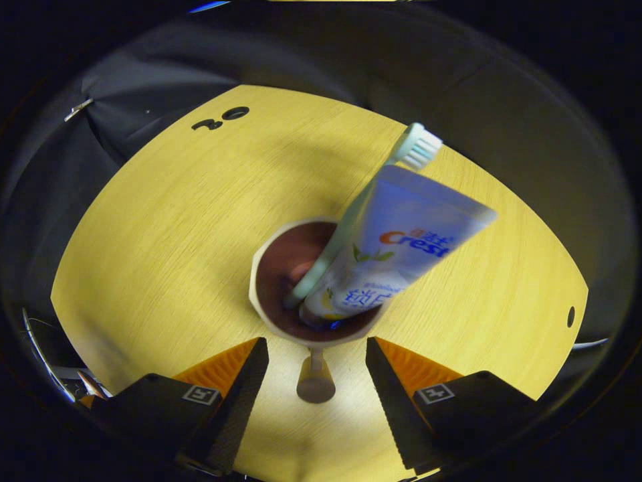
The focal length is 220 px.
the surface at (443, 181) distance to camera (mm) ... 273
Euclidean the surface at (487, 177)–the surface at (400, 124) (mm) ... 191
closer to camera (the surface at (384, 102) vs the surface at (146, 345)) ... surface at (146, 345)
range to the surface at (251, 91) (mm) ... 367
